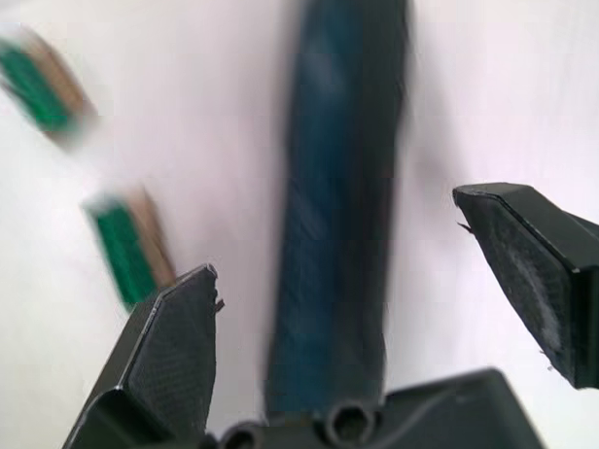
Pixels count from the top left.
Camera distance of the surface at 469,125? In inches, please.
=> About 4.8 inches.
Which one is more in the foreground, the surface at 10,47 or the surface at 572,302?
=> The surface at 572,302.
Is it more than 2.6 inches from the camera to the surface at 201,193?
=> Yes.
